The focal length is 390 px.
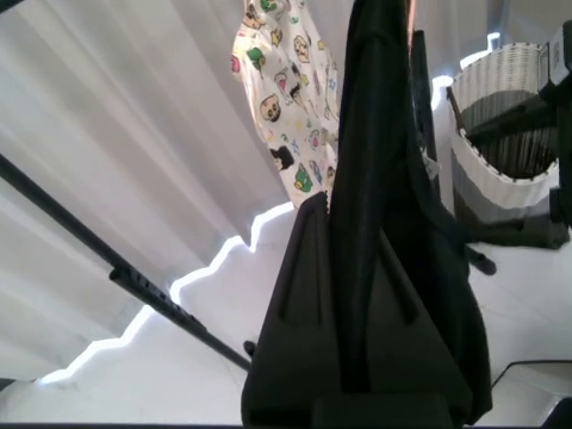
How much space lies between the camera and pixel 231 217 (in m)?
1.487

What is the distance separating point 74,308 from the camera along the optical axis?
1.317m

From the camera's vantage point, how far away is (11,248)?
1111 mm

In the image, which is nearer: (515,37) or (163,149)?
(163,149)

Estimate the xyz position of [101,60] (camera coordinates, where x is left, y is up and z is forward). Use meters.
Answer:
(0.467, 0.393, 0.997)

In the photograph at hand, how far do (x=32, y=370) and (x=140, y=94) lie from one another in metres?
1.027

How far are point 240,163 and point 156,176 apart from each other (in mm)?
293

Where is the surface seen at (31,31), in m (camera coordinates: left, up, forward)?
(0.577, 0.416, 0.891)

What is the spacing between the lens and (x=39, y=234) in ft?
3.708

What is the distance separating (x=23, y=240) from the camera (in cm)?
111.6

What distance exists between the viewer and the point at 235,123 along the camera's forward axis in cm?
129.5

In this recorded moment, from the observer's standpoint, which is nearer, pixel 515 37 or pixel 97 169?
pixel 97 169

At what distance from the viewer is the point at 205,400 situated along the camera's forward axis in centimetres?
120.0

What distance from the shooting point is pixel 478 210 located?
1.068 meters

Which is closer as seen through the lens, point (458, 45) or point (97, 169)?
point (97, 169)

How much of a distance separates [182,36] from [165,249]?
2.355ft

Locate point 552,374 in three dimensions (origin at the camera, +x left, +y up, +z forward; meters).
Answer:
(-0.544, -0.328, 0.763)

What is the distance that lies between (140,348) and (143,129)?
764mm

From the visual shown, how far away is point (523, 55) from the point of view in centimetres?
108.0

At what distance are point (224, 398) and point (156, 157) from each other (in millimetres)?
771

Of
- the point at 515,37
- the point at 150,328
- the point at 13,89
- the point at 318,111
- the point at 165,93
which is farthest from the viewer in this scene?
the point at 515,37

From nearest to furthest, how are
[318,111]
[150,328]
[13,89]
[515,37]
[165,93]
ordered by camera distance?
[318,111] → [13,89] → [165,93] → [150,328] → [515,37]

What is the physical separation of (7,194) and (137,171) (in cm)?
33.4
